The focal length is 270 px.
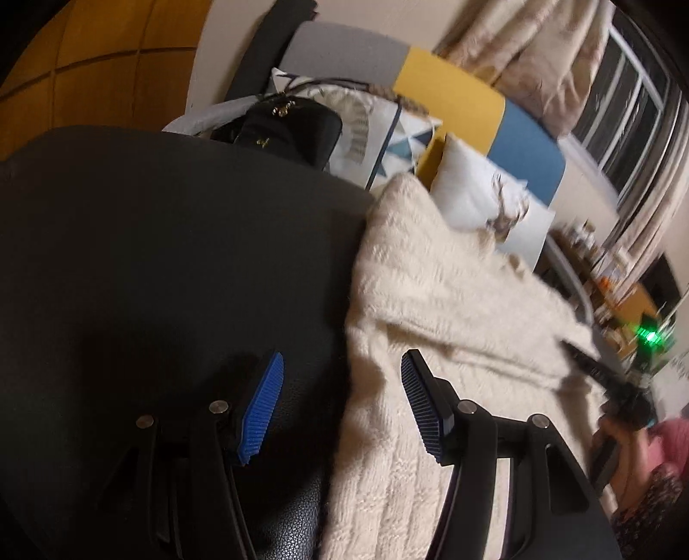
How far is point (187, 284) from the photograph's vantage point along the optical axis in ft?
0.485

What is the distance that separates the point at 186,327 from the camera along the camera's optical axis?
0.129m

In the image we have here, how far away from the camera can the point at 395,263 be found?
0.177m

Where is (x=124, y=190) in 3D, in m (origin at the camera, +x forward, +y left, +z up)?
(0.184, 0.212, 0.095)

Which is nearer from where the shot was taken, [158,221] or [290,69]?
[158,221]

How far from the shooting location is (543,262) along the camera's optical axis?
45.18 inches

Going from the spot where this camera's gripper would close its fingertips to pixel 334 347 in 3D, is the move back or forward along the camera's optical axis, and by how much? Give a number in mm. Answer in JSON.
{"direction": "forward", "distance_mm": 25}

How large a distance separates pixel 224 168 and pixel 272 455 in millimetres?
288

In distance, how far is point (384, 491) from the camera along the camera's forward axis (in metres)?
0.092

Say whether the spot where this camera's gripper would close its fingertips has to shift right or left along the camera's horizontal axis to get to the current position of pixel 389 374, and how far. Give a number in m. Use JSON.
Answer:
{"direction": "right", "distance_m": 0.027}

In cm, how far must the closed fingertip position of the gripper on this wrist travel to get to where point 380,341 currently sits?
3.1

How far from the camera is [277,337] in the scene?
0.482 ft

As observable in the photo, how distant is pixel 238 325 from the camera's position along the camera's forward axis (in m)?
0.143

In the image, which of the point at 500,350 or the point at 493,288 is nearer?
the point at 500,350

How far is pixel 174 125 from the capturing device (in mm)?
377

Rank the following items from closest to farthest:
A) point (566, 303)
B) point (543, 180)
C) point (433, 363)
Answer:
point (433, 363) < point (566, 303) < point (543, 180)

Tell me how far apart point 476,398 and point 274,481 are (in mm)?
140

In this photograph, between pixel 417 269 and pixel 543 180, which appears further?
pixel 543 180

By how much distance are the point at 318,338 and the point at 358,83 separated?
77.2 cm

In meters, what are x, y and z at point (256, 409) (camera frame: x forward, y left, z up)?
(0.079, 0.028, -0.041)

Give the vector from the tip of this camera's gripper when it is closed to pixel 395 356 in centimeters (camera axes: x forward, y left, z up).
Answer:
(2.0, -3.3, -0.6)

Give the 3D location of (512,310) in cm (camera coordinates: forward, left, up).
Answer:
(22.1, -17.0, -2.4)

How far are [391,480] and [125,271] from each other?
0.197 m

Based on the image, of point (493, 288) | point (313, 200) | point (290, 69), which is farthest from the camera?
point (290, 69)

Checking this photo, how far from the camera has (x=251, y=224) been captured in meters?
0.210

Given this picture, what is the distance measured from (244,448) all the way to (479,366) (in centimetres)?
17.4

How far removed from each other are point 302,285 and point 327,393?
7.7cm
